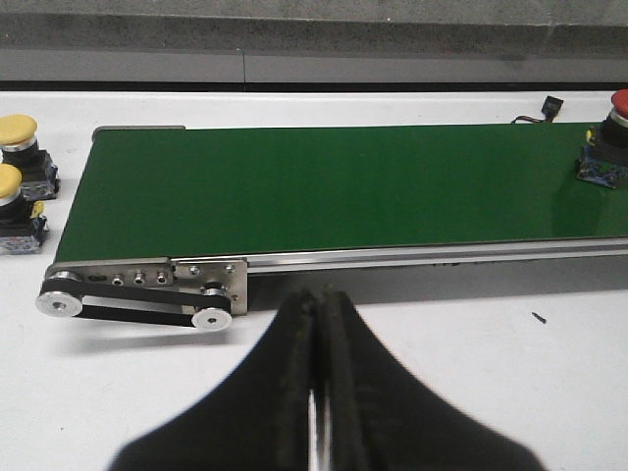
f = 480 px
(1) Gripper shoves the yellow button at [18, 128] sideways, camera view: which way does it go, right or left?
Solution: Left.
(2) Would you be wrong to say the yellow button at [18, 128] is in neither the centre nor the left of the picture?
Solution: Yes.
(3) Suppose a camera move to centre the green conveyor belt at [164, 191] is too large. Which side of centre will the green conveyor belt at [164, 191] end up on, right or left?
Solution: Right.
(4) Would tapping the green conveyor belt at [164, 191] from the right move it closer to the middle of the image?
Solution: No.
